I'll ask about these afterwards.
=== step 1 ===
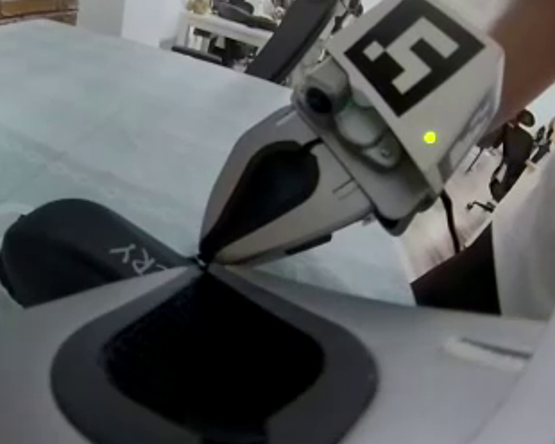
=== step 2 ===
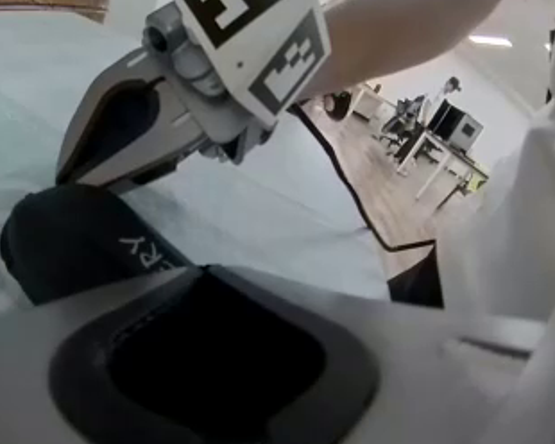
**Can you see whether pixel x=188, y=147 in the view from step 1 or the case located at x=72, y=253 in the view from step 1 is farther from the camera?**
pixel x=188, y=147 in the view from step 1

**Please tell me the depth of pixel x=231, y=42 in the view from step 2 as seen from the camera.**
4.2 inches

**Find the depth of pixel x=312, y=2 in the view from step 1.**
26.4 inches

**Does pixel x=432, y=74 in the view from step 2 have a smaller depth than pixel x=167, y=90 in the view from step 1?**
no

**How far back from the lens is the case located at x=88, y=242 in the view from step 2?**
3.9 inches

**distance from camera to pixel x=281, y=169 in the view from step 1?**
7.1 inches

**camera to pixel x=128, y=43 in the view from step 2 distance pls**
17.1 inches

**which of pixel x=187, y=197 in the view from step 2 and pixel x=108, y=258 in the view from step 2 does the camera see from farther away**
pixel x=187, y=197 in the view from step 2

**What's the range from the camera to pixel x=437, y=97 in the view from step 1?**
4.3 inches

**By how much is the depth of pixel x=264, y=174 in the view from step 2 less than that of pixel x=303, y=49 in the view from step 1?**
11.8 inches

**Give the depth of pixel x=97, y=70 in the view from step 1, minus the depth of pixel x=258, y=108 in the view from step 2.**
6.9 inches

